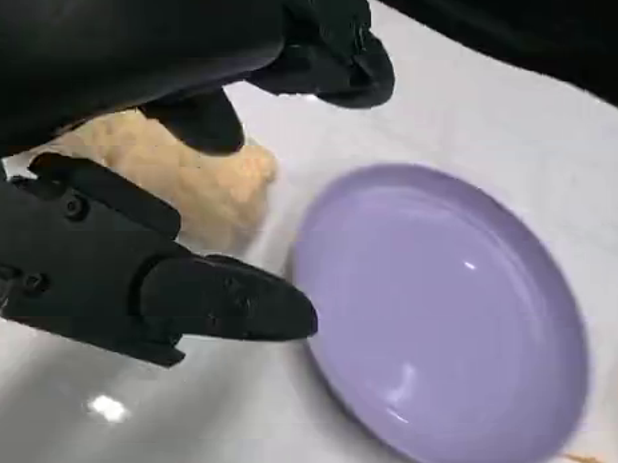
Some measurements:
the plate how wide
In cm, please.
Roughly 19.6 cm.
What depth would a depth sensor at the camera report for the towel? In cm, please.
Its depth is about 29.8 cm.
